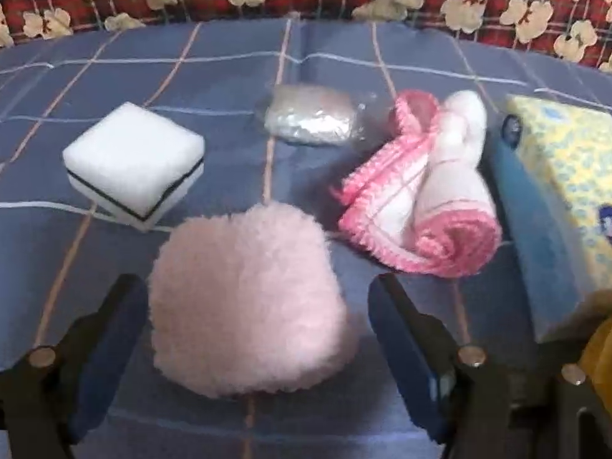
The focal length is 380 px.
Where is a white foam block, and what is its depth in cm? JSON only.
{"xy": [136, 161], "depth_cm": 17.9}
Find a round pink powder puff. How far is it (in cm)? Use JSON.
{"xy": [247, 310], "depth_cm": 11.5}
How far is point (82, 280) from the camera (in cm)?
15.7
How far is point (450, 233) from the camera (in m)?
0.137
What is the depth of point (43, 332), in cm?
13.7
